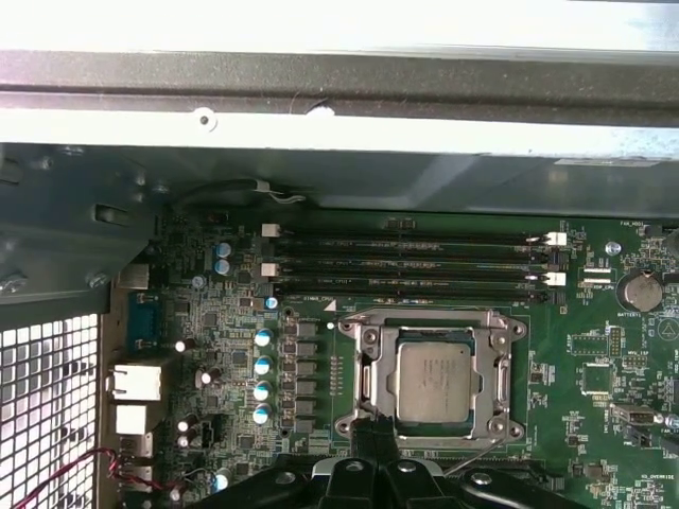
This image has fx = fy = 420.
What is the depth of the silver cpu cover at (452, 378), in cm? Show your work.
Real size ≈ 8.3 cm
Endpoints: (354, 377), (509, 380)
Size in the image = sqrt((509 - 354)^2 + (380 - 377)^2) = 155 px
Depth = focal length * real size / size in the image = 420 * 8.3 / 155 = 22.5 cm
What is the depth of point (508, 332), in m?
0.23
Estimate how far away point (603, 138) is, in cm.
8.2
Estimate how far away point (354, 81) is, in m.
0.08
